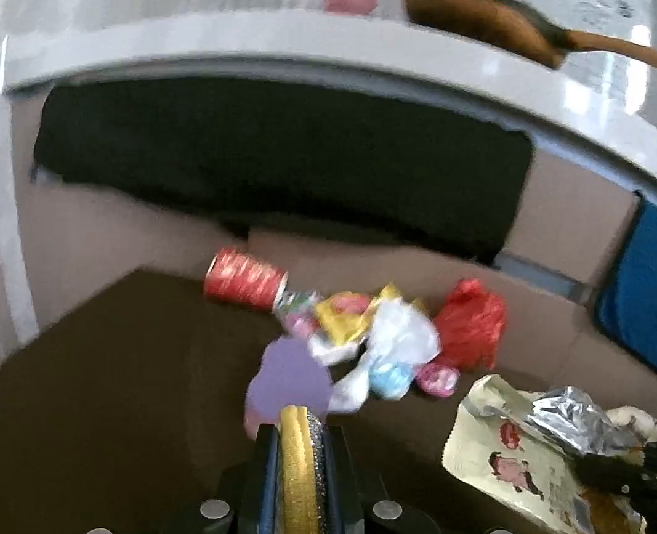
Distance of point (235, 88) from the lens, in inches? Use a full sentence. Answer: The camera sees point (235, 88) at a depth of 15.1in.
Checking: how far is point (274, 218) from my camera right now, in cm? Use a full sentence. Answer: In this image, the depth of point (274, 218) is roughly 42.7cm.
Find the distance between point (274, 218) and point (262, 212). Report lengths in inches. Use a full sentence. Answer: The distance from point (274, 218) to point (262, 212) is 0.6in.
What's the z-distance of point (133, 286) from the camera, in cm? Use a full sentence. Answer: Relative to the camera, point (133, 286) sits at a depth of 44.4cm.
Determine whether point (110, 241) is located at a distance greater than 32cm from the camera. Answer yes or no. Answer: yes
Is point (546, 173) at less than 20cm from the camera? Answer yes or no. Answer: no
